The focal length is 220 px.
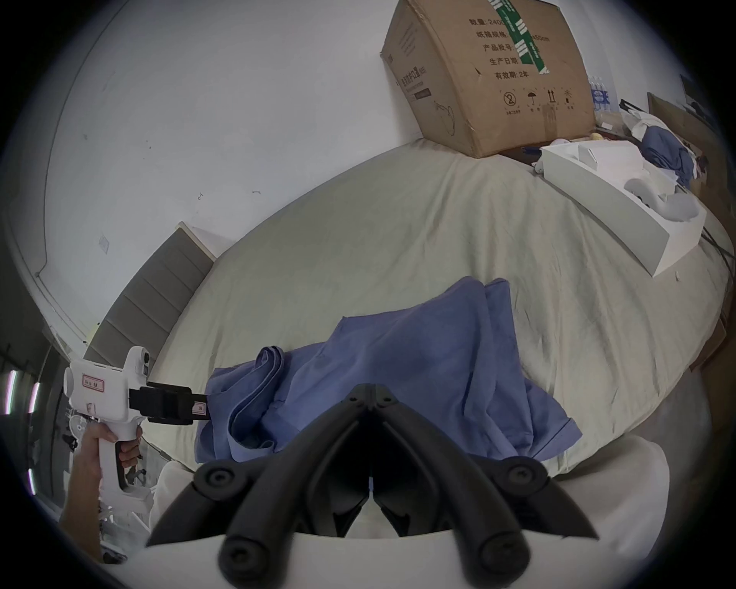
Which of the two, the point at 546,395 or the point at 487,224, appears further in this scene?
the point at 487,224

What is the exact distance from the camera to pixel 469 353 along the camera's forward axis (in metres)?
0.144

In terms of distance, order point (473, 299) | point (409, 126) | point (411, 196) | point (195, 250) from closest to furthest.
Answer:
point (473, 299) < point (411, 196) < point (409, 126) < point (195, 250)

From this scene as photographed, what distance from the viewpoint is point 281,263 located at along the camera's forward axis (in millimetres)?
515

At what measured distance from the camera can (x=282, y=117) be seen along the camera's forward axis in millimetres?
785

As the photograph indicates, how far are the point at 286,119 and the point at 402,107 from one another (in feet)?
1.854

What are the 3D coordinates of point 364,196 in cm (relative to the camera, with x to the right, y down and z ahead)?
(-0.9, -27.3, 56.8)

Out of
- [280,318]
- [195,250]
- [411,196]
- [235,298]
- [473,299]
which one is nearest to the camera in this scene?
[473,299]

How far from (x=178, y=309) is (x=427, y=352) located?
1334 mm

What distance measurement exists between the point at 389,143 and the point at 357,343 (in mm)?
1077

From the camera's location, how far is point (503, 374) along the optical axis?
0.414 ft

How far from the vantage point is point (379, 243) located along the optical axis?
0.363 metres

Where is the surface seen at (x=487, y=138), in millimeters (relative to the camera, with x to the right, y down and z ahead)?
(310, -406, 415)

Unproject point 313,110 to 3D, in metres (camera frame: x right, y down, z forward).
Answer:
(-0.259, -0.884, 0.783)

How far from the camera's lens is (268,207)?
1.119 meters

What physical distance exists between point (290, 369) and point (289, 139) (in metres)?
1.112

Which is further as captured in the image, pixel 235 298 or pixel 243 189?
pixel 243 189

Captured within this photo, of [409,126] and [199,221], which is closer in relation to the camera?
[409,126]

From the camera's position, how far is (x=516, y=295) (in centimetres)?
18.8

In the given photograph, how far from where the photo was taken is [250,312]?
0.423 m

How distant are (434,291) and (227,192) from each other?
1326mm

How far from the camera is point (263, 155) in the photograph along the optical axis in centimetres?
91.1

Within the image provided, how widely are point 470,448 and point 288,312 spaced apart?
325mm
